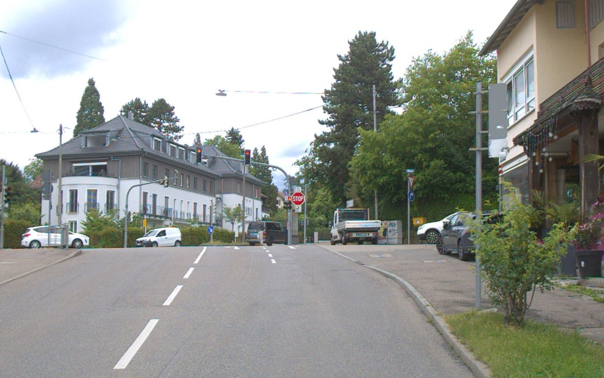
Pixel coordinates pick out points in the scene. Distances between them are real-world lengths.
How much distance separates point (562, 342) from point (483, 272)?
1.58 m

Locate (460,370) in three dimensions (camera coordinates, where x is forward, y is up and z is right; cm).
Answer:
(681, -176, 161)

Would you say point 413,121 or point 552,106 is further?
point 413,121

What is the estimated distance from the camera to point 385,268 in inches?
737

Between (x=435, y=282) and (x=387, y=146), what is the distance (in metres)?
25.9

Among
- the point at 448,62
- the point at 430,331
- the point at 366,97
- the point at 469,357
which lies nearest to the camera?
the point at 469,357

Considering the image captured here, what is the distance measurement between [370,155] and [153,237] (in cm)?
2447

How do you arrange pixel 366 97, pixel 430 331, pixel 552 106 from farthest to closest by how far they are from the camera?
pixel 366 97 > pixel 552 106 > pixel 430 331

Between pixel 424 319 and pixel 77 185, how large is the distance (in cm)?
6378

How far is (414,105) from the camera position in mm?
38864

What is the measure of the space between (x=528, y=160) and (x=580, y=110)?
297 cm

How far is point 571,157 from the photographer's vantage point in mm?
19420

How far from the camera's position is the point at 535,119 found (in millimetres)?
20902

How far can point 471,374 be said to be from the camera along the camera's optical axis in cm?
659

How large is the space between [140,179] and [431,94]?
3980 centimetres

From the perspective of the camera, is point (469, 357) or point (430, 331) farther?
point (430, 331)

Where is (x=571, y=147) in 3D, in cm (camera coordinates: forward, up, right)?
(1986, 115, 788)

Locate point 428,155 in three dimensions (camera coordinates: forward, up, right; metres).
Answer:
(38.02, 1.80, 7.11)

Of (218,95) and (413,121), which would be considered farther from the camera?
(413,121)

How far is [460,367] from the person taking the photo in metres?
6.79

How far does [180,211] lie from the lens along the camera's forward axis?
79.1m

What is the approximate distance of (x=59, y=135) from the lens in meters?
54.5

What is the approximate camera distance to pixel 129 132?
7402 centimetres
